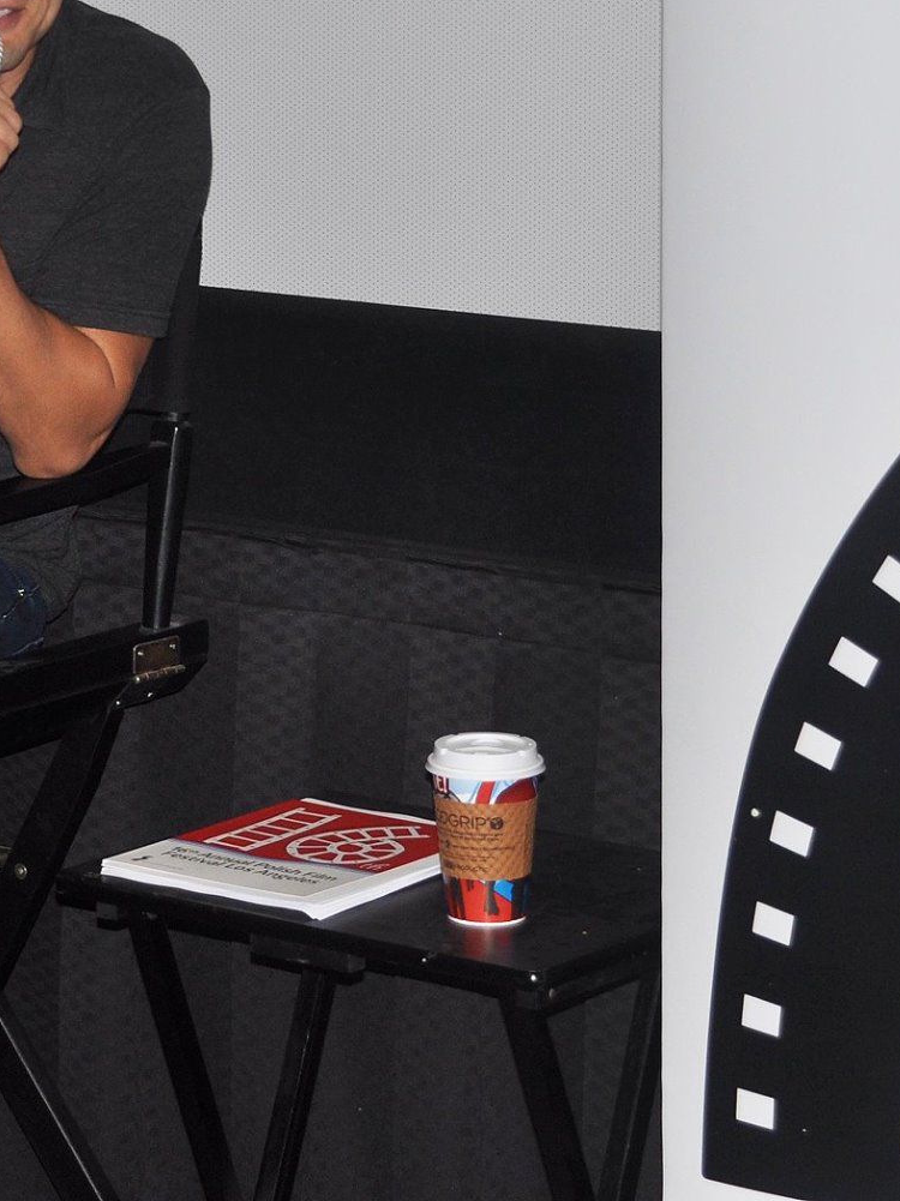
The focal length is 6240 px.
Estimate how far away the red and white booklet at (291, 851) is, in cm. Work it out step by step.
Edge pixels: (102, 864), (440, 870)
True size ≈ 22.4 cm
Apparent size = √((440 - 102)² + (870 - 864)²) = 338 px
Distance from the camera = focal length · true size / apparent size = 6240 · 22.4 / 338 = 413.5 cm
